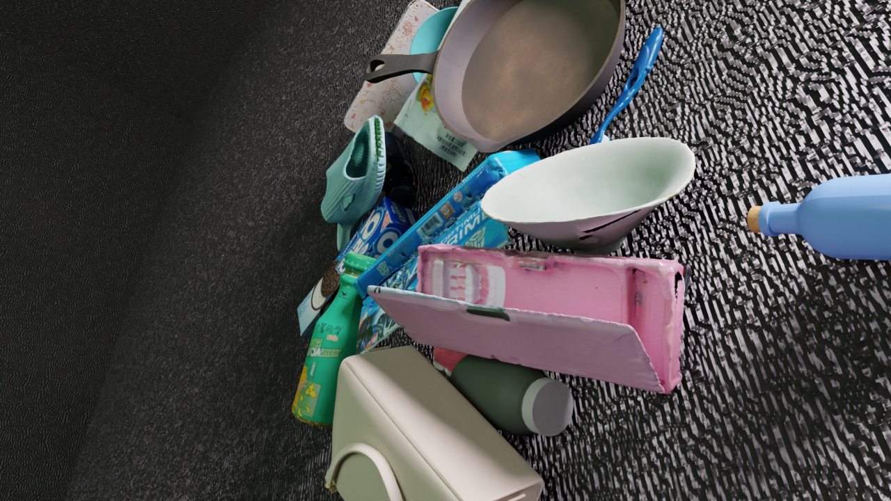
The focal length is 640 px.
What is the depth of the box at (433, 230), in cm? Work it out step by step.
Endpoints: (527, 148), (356, 351)
Actual size ≈ 27.7 cm
Size in pixels = √((527 − 356)² + (351 − 148)²) = 265 px
Depth = focal length × actual size ÷ size in pixels = 640 × 27.7 ÷ 265 = 66.9 cm
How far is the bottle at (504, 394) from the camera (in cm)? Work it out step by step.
Endpoints: (436, 367), (573, 398)
Actual size ≈ 11.7 cm
Size in pixels = √((573 − 436)² + (398 − 367)²) = 140 px
Depth = focal length × actual size ÷ size in pixels = 640 × 11.7 ÷ 140 = 53.5 cm
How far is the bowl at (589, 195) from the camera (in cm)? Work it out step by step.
Endpoints: (482, 210), (695, 156)
Actual size ≈ 18.0 cm
Size in pixels = √((695 − 482)² + (210 − 156)²) = 220 px
Depth = focal length × actual size ÷ size in pixels = 640 × 18.0 ÷ 220 = 52.4 cm
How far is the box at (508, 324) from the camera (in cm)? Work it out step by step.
Endpoints: (368, 294), (683, 314)
Actual size ≈ 23.7 cm
Size in pixels = √((683 − 368)² + (314 − 294)²) = 316 px
Depth = focal length × actual size ÷ size in pixels = 640 × 23.7 ÷ 316 = 48.0 cm
